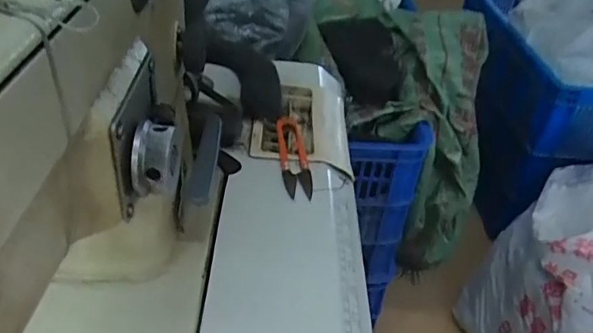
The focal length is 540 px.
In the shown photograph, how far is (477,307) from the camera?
1071mm

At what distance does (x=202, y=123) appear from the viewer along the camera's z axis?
0.479 metres

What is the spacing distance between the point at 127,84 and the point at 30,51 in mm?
84

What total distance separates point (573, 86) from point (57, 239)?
46.41 inches

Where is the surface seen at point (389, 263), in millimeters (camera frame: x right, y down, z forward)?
(158, 165, 918)

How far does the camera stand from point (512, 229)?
1.147 meters

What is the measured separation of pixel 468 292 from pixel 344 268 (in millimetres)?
754

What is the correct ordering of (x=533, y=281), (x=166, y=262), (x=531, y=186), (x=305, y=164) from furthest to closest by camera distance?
(x=531, y=186), (x=533, y=281), (x=305, y=164), (x=166, y=262)

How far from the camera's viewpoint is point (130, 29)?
11.26 inches

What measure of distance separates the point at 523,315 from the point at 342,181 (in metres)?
0.696

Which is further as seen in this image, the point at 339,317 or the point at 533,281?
the point at 533,281

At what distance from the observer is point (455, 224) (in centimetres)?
94.1

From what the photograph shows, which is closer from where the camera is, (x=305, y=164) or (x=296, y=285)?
(x=296, y=285)

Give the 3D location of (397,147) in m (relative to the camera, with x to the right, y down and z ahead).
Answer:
(0.145, -0.027, 0.781)

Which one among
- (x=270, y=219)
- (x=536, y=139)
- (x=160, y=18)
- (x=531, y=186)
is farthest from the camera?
(x=531, y=186)

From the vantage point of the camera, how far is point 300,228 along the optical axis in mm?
441

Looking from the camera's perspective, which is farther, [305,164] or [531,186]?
[531,186]

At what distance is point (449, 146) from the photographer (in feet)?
2.814

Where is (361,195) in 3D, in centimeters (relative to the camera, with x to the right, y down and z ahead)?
(10.4, 4.6, 87.1)

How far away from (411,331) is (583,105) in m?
0.623

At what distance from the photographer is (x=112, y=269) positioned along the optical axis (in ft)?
1.252

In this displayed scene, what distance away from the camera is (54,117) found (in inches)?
8.03

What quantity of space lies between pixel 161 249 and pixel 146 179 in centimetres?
14.6
